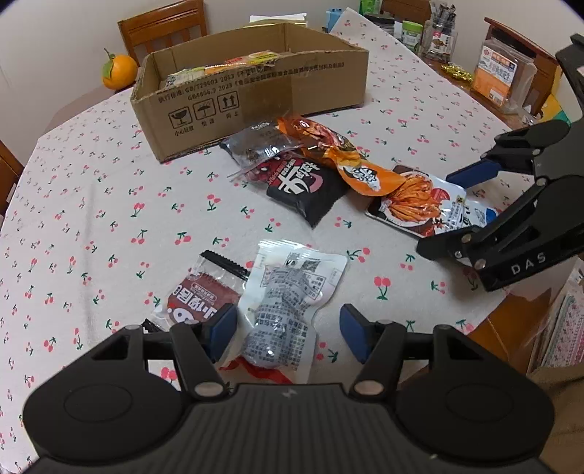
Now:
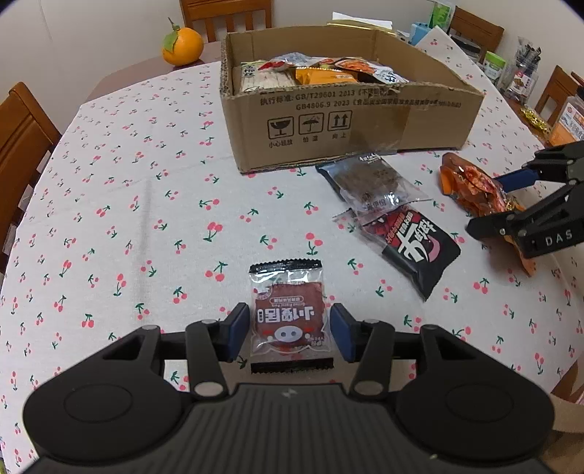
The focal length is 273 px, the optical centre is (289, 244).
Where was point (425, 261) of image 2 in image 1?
[305, 192]
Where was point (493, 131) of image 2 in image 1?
[404, 87]
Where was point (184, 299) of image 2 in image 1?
[116, 262]
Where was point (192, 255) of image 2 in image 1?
[122, 230]
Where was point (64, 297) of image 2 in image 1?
[32, 286]
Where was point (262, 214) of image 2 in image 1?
[174, 189]
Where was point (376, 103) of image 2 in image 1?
[256, 80]
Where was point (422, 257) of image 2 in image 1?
[302, 190]
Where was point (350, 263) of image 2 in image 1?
[243, 210]
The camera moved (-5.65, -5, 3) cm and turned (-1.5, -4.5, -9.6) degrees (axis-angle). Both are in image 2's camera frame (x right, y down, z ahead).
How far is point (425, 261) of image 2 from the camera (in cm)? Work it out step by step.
In image 1: (305, 192)
Lens distortion: too large to triangulate
Depth by eye: about 16.6 cm
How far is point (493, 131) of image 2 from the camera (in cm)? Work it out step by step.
In image 1: (404, 87)
Lens distortion: too large to triangulate
Depth by eye: about 28.7 cm
